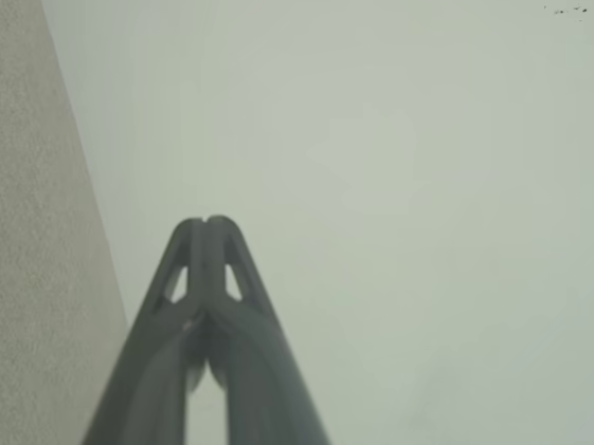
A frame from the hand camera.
Prompt: Taking depth into account, what's the distance between the wall @ (503, 150) and the point at (576, 2)?
Response: Approx. 17.5 cm.

Prompt: If I'm looking through this camera, how far away is the wall @ (503, 150)?
Response: Approx. 65.3 cm.

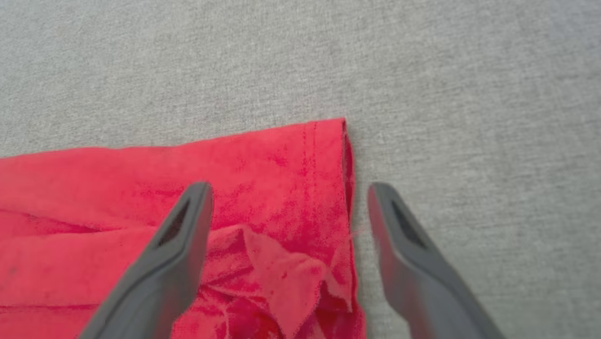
Prompt: Taking depth into account, what's the distance between the garment @ (11, 241) and the point at (203, 144)?
Response: Approx. 10.8 cm.

Prompt: If I'm looking through this camera, how far away is the garment @ (11, 241)?
Response: Approx. 18.7 cm.

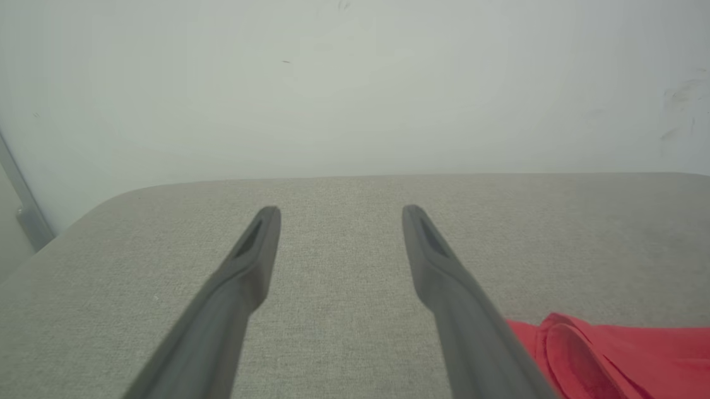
Prompt: Taking depth into account, what's the distance between the garment @ (638, 366) and the point at (661, 120)?
Response: Approx. 71.9 cm.

Prompt: If I'm looking through this camera, how far away is the garment @ (638, 366)?
Response: Approx. 21.0 cm.

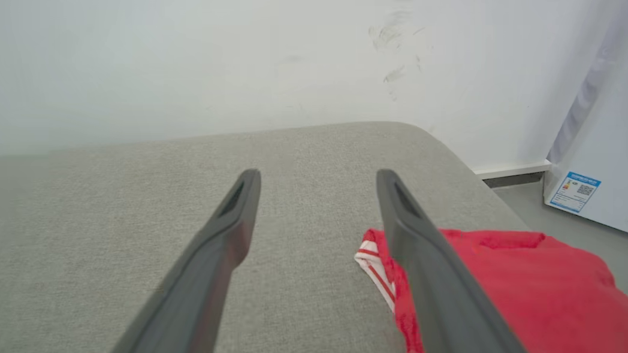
Prompt: Taking depth into account, what's the distance between the white washing machine @ (623, 188) and the point at (82, 250)?
Response: Approx. 98.6 cm.

Prompt: If I'm looking through this camera, how far away is the white washing machine @ (623, 188)?
Response: Approx. 63.1 cm.

